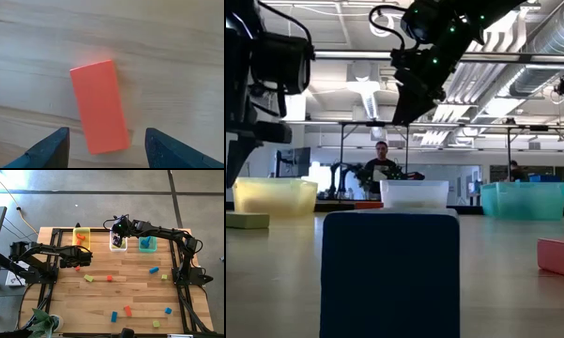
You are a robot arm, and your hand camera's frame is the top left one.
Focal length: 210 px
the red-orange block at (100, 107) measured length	6.1 cm
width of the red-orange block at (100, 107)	2.9 cm
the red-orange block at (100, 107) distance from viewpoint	13.8 cm
